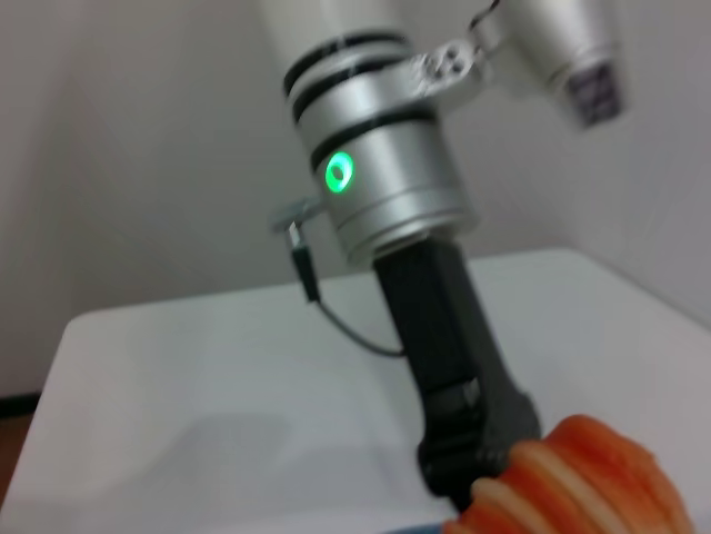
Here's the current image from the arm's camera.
(1) Say the depth of the surface at column 77, row 355.
A: 34.3 cm
B: 117.8 cm
C: 63.5 cm
D: 218.6 cm
Solution: C
(2) Which one is closer to the lens, the surface at column 188, row 326 or the surface at column 46, row 107, in this image?
A: the surface at column 188, row 326
B: the surface at column 46, row 107
Solution: A
(3) Estimate the distance from the camera to the surface at column 576, row 384.
A: 252.1 cm
B: 55.7 cm
C: 118.5 cm
Solution: B
(4) Work out how far the surface at column 240, row 171 is from the camera's viewpoint.
A: 102.7 cm
B: 61.7 cm
Solution: A
(5) Camera distance of the surface at column 217, row 130?
A: 46.7 cm
B: 467.4 cm
C: 216.9 cm
D: 100.7 cm
Solution: D
(6) What's the distance from my viewpoint to the surface at column 29, row 183?
A: 113.8 cm
B: 75.6 cm
Solution: A
